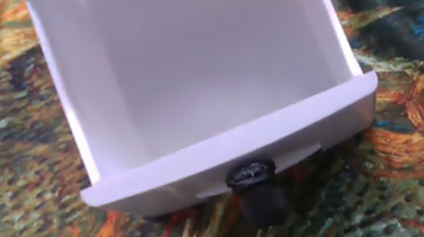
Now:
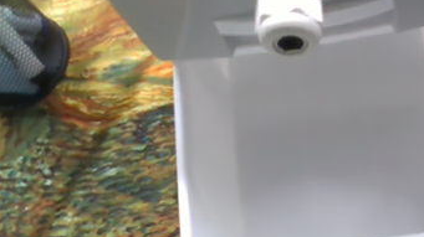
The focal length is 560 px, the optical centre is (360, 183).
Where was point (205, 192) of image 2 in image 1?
[96, 116]
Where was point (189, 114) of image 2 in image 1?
[56, 44]
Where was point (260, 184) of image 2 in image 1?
[149, 100]
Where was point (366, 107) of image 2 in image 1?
[228, 4]
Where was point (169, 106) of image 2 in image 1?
[37, 46]
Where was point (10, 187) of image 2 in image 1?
out of view
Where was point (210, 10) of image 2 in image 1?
out of view
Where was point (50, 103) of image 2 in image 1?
out of view
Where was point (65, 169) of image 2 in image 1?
out of view
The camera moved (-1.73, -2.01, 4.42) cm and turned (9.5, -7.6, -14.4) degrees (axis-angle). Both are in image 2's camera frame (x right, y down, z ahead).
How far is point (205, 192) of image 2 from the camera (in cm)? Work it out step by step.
Match in image 1: (96, 116)
Lens distortion: small
Corrected for the turn = (96, 116) rotated by (-9.5, 7.6, 14.4) degrees = (196, 159)
Disparity in y = 159 - 192 = -33 px
Pixels from centre = 159 - 183 = -24 px
Depth = (focal length * move down - pixels from centre * move ahead) / disparity = (560 * (-2.01) - (-24) * 4.42) / (-33) = (-1125.6 - (-106.08)) / (-33) = -1019.52 / (-33) = 30.9 cm
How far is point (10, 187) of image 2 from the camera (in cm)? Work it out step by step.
Match in image 1: out of view, so can't triangulate
Estimated depth ~ 38.5 cm
